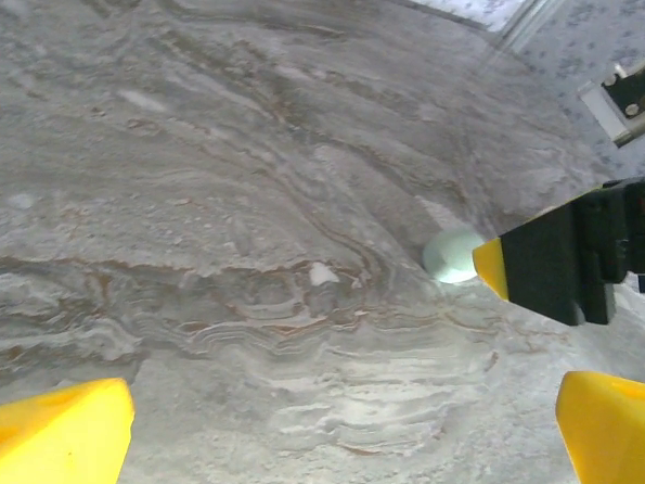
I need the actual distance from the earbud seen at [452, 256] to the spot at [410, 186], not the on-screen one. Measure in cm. 9.4
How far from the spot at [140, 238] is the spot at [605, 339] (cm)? 42.1
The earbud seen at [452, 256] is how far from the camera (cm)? 32.8
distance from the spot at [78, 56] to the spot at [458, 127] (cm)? 38.9
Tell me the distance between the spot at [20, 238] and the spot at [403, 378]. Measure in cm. 23.6
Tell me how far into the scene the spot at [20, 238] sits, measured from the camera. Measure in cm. 22.3
